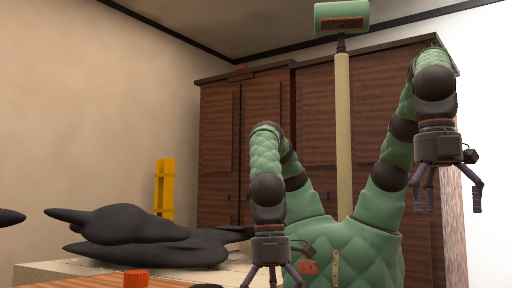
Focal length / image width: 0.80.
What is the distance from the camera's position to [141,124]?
11.192 ft

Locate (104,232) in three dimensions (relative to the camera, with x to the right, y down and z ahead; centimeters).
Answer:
(-60.4, 35.3, 164.1)

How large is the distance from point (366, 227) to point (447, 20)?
271.1cm

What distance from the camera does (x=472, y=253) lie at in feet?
9.902

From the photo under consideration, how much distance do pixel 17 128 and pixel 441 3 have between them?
3.227m

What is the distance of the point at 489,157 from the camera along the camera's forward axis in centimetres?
303.6

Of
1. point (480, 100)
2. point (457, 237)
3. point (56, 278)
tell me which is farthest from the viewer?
point (480, 100)

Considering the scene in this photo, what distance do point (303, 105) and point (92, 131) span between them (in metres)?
1.557

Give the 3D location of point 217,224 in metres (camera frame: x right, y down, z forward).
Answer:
(-0.305, 0.637, 3.258)

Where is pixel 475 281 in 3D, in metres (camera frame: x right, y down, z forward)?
(1.591, 0.997, 2.984)

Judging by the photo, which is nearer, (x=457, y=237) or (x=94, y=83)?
(x=457, y=237)

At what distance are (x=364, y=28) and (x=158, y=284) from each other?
113.5cm

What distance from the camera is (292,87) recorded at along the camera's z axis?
3109 mm

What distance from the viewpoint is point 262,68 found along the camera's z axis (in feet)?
10.478

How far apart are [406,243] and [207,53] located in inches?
106.27

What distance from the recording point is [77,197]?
2887mm

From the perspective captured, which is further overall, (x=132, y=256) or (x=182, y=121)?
(x=182, y=121)

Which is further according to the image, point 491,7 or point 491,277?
point 491,7

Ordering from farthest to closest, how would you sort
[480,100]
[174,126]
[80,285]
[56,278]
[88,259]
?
[174,126] → [480,100] → [88,259] → [56,278] → [80,285]

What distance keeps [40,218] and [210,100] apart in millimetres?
1549

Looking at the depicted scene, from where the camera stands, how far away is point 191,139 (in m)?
3.891

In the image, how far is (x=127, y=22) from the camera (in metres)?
3.379

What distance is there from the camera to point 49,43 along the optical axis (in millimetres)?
2811
